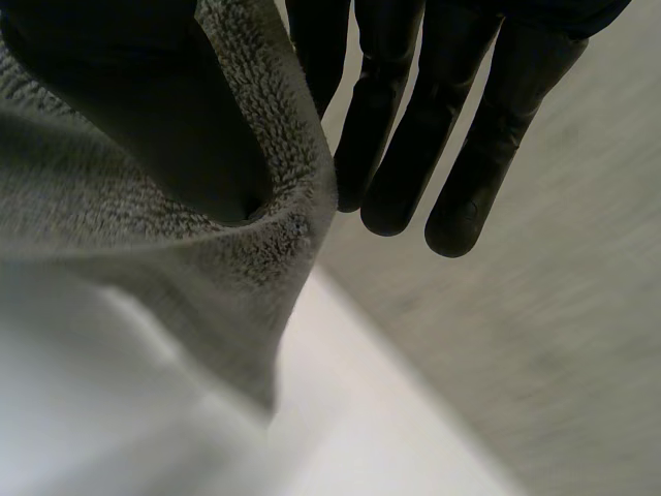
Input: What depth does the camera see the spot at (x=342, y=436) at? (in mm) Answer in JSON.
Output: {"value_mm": 421}
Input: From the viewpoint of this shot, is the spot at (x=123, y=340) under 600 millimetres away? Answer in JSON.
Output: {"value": true}
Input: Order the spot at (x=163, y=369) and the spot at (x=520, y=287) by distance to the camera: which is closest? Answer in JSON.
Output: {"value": "spot at (x=163, y=369)"}
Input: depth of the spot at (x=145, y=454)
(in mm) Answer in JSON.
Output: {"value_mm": 275}
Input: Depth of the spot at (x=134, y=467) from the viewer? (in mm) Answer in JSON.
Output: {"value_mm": 264}
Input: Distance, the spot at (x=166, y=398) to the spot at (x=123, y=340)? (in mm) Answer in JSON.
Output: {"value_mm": 60}
